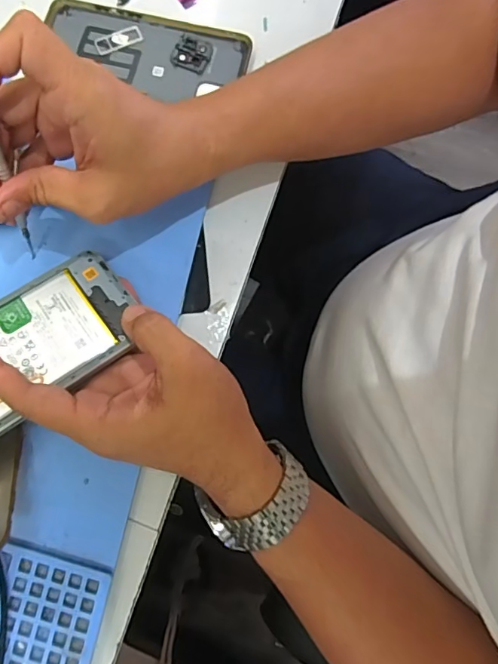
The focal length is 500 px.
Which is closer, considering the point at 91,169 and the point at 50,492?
the point at 91,169

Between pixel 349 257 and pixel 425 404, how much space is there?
0.254m

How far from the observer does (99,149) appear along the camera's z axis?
242mm

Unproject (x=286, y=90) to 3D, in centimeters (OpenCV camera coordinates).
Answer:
(2.1, -15.4, 30.5)

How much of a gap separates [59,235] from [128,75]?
0.477ft

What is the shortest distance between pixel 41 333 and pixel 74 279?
0.138ft

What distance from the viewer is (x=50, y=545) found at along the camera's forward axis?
0.302m

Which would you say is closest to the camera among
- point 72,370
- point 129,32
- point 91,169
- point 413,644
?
point 91,169

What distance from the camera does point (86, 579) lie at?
0.302 metres

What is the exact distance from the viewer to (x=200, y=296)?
0.349 metres

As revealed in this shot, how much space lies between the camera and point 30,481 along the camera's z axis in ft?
1.007

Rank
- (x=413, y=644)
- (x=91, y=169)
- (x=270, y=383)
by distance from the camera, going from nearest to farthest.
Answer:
(x=91, y=169) < (x=413, y=644) < (x=270, y=383)

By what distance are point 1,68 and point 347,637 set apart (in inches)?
14.20

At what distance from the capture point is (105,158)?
9.70 inches

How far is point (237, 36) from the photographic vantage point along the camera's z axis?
37.4 cm

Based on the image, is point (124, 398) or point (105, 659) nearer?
point (124, 398)

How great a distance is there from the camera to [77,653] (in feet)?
0.965

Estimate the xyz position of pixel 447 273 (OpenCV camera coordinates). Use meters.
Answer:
(0.124, -0.042, 0.349)

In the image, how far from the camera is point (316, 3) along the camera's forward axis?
392 mm

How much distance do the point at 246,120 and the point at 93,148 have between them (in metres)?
0.099

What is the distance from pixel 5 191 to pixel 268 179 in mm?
189

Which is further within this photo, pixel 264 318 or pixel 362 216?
pixel 264 318

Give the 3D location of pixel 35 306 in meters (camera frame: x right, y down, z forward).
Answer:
(-0.137, -0.017, 0.294)
